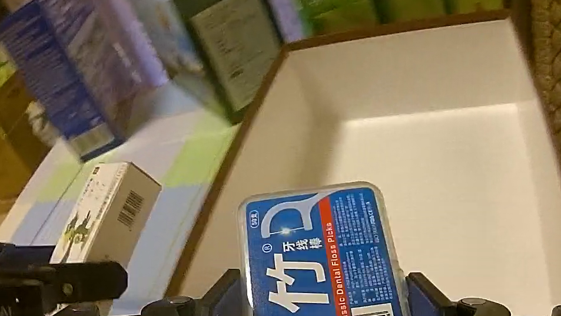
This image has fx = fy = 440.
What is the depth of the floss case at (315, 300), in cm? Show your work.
Physical size ≈ 4.7 cm
Edges: (247, 309), (402, 289)
Size in the image = √((402 - 247)² + (309 - 289)²) = 156 px
Depth = focal length · physical size / size in the image = 440 · 4.7 / 156 = 13.3 cm
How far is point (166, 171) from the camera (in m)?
0.577
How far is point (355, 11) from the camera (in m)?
0.475
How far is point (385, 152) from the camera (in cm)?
47.1
